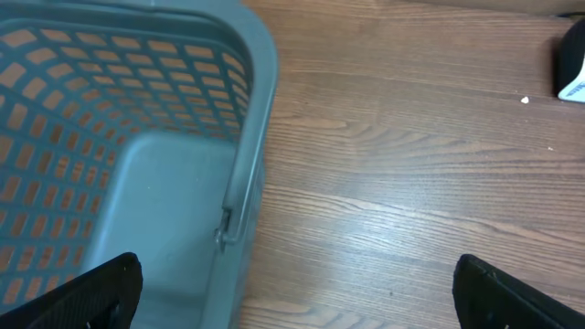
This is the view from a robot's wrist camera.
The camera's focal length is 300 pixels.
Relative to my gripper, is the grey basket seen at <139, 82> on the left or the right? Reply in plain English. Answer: The grey basket seen at <139, 82> is positioned to the gripper's left.
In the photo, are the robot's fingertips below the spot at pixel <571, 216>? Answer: Yes.
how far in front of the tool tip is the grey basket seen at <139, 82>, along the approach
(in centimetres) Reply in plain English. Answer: Projected onto the approach axis, the distance from the fingertips to the grey basket seen at <139, 82> comes to 27.7 centimetres.
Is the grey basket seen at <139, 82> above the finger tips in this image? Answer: Yes.
